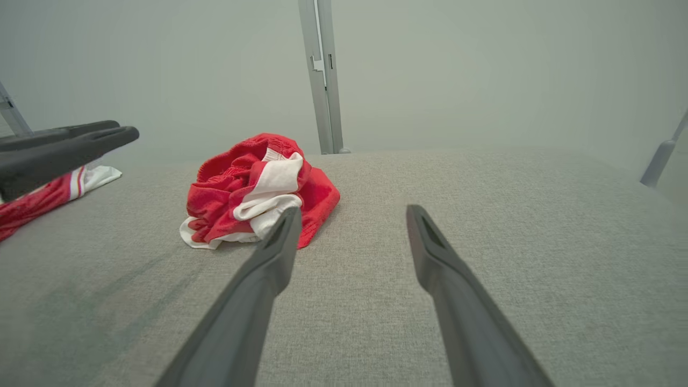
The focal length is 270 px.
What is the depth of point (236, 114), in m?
0.78
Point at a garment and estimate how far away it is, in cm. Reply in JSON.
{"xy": [259, 179], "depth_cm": 25.0}
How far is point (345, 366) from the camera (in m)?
0.18
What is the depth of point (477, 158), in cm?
42.3
